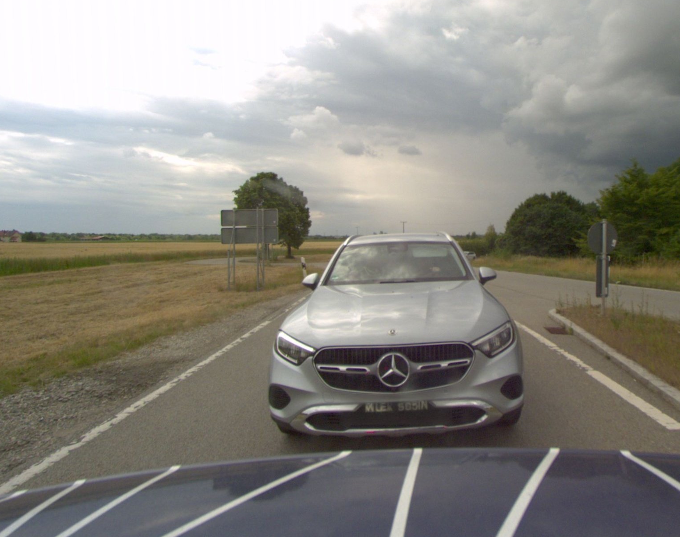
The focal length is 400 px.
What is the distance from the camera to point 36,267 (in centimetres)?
2756

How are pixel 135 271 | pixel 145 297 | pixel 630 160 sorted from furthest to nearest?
pixel 135 271
pixel 630 160
pixel 145 297

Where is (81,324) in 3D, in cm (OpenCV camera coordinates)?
(-574, 125, 1083)

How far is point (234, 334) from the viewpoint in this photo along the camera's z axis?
8253mm

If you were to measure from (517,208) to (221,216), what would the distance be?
4429 cm

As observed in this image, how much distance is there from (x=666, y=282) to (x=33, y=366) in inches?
731

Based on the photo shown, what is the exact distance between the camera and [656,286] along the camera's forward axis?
12106 millimetres

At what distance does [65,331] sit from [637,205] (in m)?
26.1

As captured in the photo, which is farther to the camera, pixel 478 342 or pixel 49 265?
pixel 49 265

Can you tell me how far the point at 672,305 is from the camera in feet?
29.0

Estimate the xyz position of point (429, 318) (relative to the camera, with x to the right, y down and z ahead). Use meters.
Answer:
(0.72, 0.39, 3.10)

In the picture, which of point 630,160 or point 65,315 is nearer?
point 65,315

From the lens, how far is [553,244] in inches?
1467

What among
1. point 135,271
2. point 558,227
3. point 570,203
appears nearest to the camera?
point 135,271

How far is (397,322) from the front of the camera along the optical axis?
3130 mm

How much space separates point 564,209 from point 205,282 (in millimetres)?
34440

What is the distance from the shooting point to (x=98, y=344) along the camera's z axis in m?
8.40

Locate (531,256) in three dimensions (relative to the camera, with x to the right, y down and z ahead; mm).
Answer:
(17898, -1070, 34728)

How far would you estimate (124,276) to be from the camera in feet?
74.2

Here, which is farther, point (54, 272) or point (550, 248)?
point (550, 248)

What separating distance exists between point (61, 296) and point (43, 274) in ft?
36.8

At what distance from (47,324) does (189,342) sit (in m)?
5.33

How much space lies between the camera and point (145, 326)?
998cm
